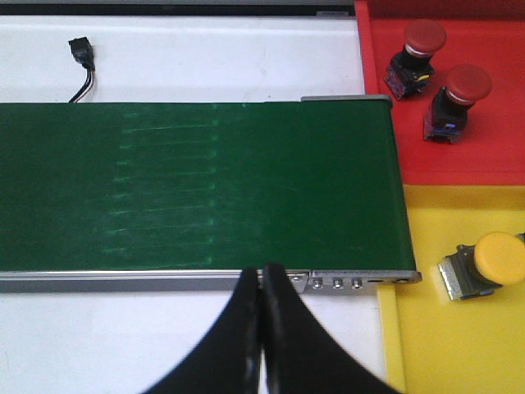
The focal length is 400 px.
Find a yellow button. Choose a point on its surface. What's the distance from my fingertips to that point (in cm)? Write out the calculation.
Where the fingertips would meet: at (270, 298), depth ~ 11.7 cm
Yellow button: at (500, 250), depth ~ 28.7 cm
Ahead = object depth - fingertip depth = 28.7 - 11.7 = 17.0 cm
Right of the fingertips ~ 16.6 cm
Down from the fingertips ~ 1.2 cm
Distance = sqrt(ahead**2 + right**2 + down**2) = sqrt(17.0**2 + 16.6**2 + 1.2**2) = 23.8 cm
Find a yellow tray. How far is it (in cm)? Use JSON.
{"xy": [445, 345], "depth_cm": 33.1}
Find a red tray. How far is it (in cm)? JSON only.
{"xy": [487, 156], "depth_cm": 40.2}
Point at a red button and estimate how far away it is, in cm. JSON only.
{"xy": [425, 36], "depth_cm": 37.2}
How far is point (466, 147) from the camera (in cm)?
40.8
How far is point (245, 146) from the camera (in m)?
0.337
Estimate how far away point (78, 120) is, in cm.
34.9
